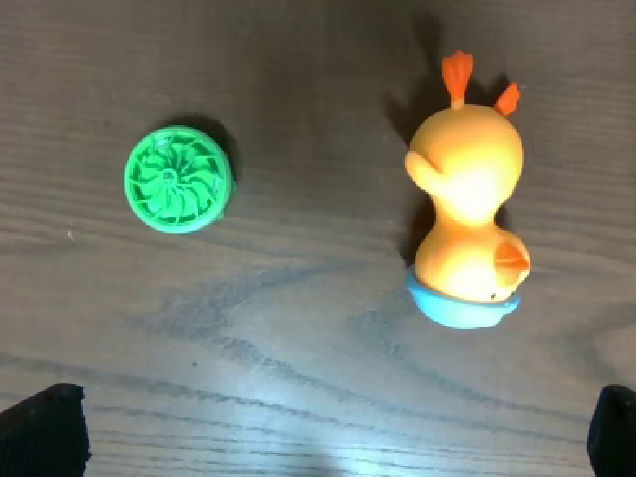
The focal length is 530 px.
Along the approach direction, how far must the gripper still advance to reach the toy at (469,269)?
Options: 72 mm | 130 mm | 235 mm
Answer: 130 mm
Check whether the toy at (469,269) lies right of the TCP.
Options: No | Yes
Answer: Yes
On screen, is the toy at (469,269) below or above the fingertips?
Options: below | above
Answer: above
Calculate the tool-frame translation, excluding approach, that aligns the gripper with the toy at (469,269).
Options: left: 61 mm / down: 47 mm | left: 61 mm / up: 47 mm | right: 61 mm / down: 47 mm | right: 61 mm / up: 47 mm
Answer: right: 61 mm / down: 47 mm
